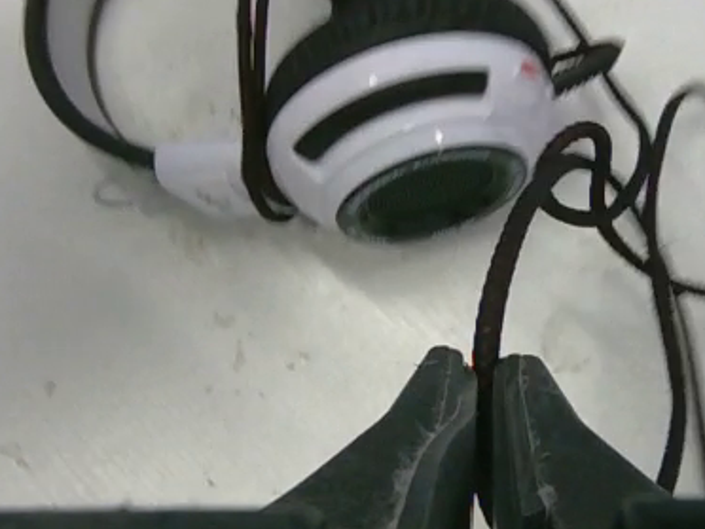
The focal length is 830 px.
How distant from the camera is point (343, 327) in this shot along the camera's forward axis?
32.3 centimetres

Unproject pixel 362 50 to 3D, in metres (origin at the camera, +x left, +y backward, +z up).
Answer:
(-0.004, -0.243, 0.062)

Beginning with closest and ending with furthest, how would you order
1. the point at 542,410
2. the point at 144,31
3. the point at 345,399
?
the point at 542,410 → the point at 345,399 → the point at 144,31

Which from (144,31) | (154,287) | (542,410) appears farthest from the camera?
(144,31)

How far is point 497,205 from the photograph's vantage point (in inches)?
11.57

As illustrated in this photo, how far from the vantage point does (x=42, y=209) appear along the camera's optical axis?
354mm

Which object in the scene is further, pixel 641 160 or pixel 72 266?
pixel 72 266

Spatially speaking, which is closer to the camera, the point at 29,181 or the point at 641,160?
the point at 641,160

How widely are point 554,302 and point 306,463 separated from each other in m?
0.111

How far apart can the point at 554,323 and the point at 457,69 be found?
0.381ft

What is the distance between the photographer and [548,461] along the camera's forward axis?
0.088 metres

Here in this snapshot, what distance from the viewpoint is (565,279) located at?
315 millimetres

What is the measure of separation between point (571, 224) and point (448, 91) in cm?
9.9

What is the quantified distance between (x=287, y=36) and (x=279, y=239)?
8.9 centimetres

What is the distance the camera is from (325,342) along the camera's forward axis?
32.2cm

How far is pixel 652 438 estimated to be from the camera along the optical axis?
0.294m

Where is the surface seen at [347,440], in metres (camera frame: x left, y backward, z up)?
(0.000, -0.311, -0.066)

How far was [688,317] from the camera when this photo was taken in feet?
0.995

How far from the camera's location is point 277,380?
1.054 feet

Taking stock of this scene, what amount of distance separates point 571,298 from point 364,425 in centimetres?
9.3

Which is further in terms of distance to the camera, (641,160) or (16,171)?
(16,171)

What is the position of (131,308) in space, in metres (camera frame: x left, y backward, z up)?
(0.083, -0.337, -0.017)

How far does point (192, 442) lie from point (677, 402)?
18.2 centimetres
